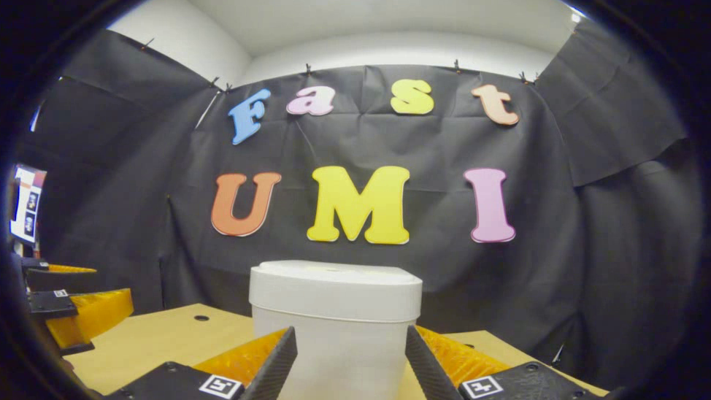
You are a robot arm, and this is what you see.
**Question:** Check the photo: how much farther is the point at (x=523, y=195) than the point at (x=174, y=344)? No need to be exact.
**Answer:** 0.34 m.

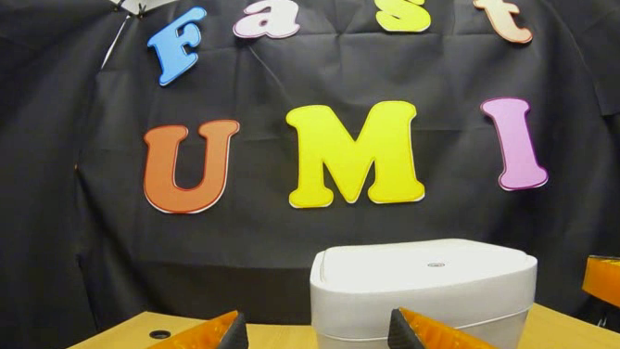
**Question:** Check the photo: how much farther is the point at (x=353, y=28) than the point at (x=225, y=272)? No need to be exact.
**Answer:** 0.12 m.

